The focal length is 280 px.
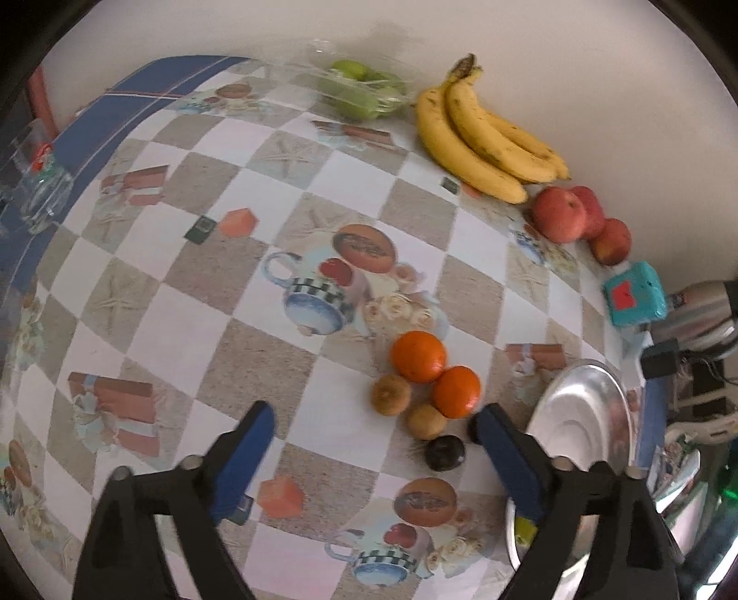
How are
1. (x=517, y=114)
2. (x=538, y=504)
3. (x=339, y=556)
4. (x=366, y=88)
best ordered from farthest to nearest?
(x=517, y=114) > (x=366, y=88) > (x=339, y=556) > (x=538, y=504)

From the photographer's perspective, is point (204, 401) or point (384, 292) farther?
point (384, 292)

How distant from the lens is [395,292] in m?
0.21

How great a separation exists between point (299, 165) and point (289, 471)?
0.24 metres

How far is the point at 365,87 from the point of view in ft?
0.71

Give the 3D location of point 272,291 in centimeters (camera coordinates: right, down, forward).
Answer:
(-7.0, -2.3, 18.7)

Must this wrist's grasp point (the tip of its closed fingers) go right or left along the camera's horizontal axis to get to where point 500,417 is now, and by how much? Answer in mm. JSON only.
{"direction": "right", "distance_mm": 46}

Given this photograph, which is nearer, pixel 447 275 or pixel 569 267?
pixel 447 275

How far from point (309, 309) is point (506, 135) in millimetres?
294

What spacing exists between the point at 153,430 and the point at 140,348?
0.06 meters

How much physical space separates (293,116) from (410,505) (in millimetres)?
380

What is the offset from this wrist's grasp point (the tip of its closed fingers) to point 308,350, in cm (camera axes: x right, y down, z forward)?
(-4.3, -1.8, 5.3)

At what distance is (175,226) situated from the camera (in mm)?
176

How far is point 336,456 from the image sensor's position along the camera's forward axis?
0.553 feet

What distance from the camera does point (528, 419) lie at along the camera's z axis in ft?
0.71

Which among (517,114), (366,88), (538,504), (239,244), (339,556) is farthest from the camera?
(517,114)

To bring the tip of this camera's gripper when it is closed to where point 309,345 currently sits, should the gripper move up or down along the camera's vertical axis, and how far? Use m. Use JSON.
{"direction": "up", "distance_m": 0.021}

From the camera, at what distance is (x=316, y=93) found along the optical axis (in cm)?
26.8

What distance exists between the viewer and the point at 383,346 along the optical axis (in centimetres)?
19.9

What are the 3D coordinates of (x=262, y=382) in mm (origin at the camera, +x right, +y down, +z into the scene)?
(-71, 37, 169)

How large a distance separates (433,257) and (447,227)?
0.130 feet

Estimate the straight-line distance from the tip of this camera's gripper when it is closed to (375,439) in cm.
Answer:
6.4

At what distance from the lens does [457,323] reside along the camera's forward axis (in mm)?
220

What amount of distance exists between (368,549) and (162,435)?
159 millimetres

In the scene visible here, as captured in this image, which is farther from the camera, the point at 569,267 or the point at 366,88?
the point at 569,267

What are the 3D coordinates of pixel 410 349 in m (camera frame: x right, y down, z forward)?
(0.022, 0.015, 0.174)

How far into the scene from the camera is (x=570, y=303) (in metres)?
0.28
